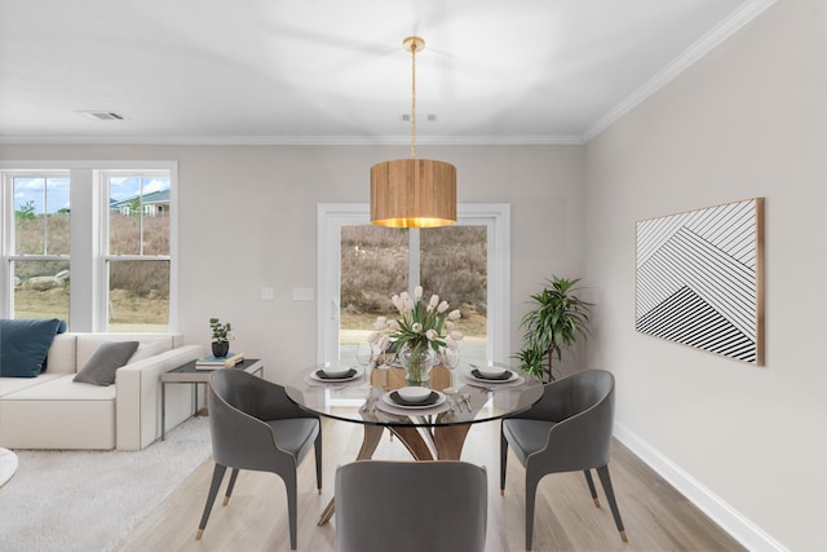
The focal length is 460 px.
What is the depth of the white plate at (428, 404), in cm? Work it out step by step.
Opposite edges: (381, 399), (445, 399)
Actual size ≈ 26.5 cm
Size in pixels = 445 - 381 = 64 px
Depth = focal length × actual size / size in pixels = 460 × 26.5 / 64 = 190.5 cm
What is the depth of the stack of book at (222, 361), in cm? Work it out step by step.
Opposite edges: (195, 361), (244, 359)
Actual size ≈ 38.9 cm
Size in pixels = √((244 - 195)² + (361 - 359)²) = 49 px
Depth = focal length × actual size / size in pixels = 460 × 38.9 / 49 = 365.2 cm
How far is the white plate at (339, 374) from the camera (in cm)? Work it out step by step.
Opposite edges: (310, 376), (362, 372)
Actual size ≈ 26.5 cm
Size in pixels = √((362 - 310)² + (376 - 372)²) = 52 px
Depth = focal length × actual size / size in pixels = 460 × 26.5 / 52 = 234.4 cm
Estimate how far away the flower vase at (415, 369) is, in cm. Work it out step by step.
Opposite edges: (408, 348), (408, 385)
Actual size ≈ 18.2 cm
Size in pixels = 385 - 348 = 37 px
Depth = focal length × actual size / size in pixels = 460 × 18.2 / 37 = 226.3 cm
